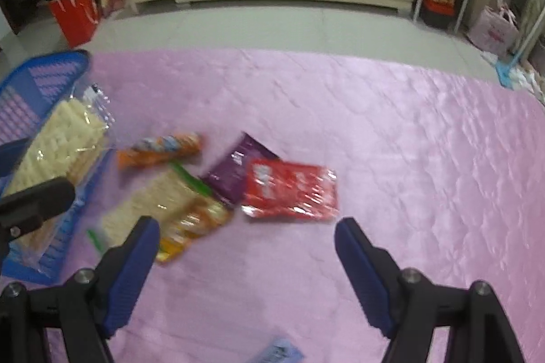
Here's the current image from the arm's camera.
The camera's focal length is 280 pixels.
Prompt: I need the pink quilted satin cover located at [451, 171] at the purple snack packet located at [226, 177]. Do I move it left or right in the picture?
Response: Left

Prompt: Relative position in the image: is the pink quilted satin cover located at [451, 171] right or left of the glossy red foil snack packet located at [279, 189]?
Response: Right

